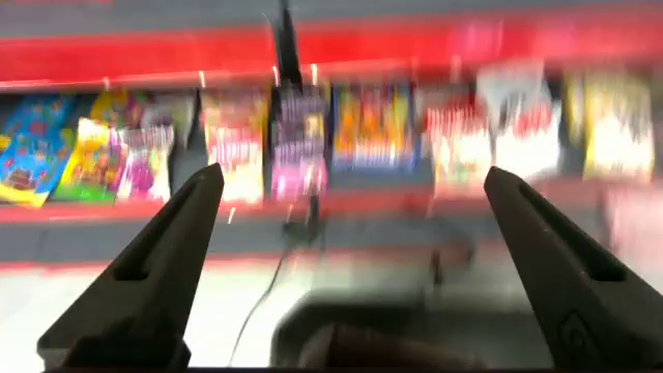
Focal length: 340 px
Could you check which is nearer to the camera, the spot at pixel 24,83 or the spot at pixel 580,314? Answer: The spot at pixel 580,314, it seems.
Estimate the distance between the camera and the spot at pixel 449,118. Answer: It's about 0.675 m away.
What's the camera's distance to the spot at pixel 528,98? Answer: About 0.682 m.
